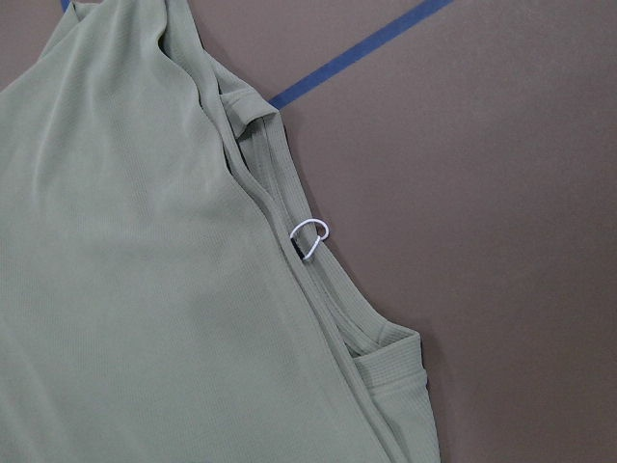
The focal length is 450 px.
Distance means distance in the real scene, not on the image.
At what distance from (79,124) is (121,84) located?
0.052 metres

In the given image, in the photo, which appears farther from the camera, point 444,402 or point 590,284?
point 444,402

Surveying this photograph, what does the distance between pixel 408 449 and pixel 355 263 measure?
10.6 centimetres

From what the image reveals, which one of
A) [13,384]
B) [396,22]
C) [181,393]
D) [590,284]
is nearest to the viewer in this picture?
[590,284]

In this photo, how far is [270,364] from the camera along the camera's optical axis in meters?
0.280

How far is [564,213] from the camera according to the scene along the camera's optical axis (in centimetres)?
22.5

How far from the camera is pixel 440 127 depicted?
25.4 cm

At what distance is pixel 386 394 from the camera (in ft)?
0.806

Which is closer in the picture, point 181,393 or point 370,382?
point 370,382

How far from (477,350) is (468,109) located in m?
0.132

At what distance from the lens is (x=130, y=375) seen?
32.1 cm

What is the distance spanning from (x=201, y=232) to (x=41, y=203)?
166 mm

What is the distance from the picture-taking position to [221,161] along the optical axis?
0.988 ft

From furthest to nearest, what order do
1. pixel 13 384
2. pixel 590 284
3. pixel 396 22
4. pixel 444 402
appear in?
1. pixel 13 384
2. pixel 396 22
3. pixel 444 402
4. pixel 590 284

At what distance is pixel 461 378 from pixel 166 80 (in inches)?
11.31

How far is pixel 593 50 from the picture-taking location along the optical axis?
227 millimetres

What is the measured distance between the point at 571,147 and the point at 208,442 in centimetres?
27.6

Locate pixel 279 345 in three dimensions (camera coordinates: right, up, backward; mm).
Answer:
(-19, -72, -278)

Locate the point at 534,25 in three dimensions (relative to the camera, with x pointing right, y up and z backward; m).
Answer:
(0.121, 0.110, -0.239)

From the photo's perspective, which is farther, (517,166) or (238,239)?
(238,239)

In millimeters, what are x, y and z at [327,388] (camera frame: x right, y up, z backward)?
(10, -93, -261)

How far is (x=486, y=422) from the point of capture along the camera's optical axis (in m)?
0.230

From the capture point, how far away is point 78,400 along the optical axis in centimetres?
34.1
